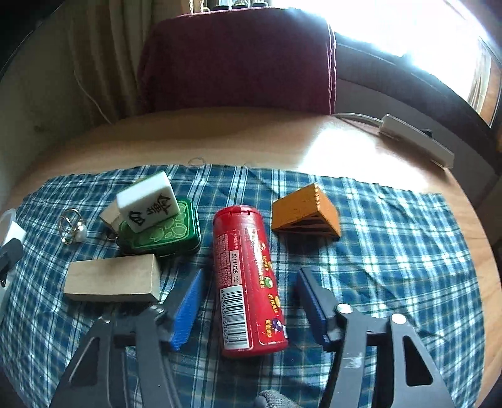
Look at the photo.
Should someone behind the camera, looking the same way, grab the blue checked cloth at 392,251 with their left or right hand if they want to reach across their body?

left

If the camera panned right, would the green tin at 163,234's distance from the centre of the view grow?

yes

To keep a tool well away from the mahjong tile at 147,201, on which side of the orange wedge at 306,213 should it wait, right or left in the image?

right

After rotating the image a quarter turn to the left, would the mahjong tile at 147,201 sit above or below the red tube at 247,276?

below

